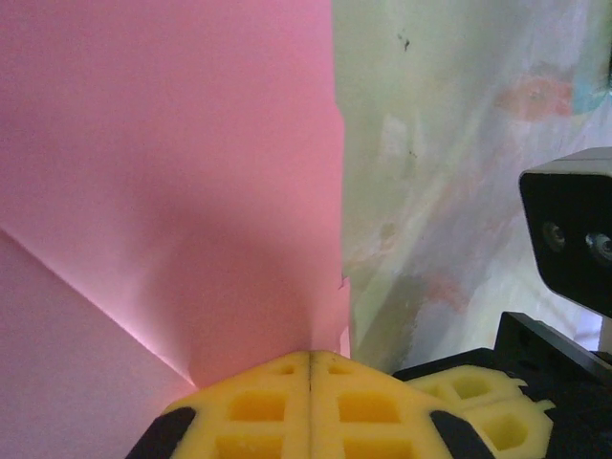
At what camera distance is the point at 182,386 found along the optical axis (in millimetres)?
70

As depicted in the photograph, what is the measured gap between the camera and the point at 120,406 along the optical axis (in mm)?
62

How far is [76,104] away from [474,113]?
0.399 ft

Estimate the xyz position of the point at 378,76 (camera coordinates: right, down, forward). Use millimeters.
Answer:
(17, -36, 88)

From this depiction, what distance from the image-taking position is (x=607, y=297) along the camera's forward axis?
104 millimetres

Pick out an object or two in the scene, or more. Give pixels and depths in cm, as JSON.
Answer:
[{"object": "paper", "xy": [172, 190], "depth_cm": 6.0}]

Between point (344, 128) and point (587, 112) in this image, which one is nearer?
point (344, 128)

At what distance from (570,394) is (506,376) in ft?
0.054

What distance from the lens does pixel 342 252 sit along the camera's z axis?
95 millimetres

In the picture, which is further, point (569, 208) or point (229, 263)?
point (569, 208)

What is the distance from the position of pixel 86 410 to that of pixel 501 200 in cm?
17.1

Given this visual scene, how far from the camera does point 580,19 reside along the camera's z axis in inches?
7.40

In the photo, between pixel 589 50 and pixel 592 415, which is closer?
pixel 592 415

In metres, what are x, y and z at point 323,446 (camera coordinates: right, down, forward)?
(0.003, 0.031, 0.054)

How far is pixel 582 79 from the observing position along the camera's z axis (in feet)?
0.718

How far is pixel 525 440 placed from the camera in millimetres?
89

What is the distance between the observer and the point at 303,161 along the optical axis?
78 millimetres

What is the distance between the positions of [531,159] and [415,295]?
10.9 cm
